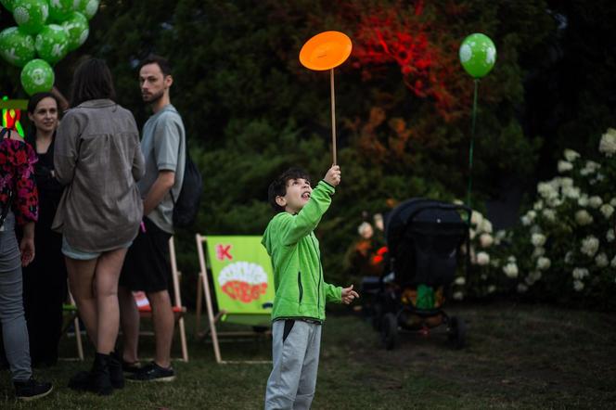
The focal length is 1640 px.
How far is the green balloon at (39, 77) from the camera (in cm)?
1095.3
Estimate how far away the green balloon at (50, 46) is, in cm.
1132.4
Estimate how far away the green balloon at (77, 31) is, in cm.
1181.3
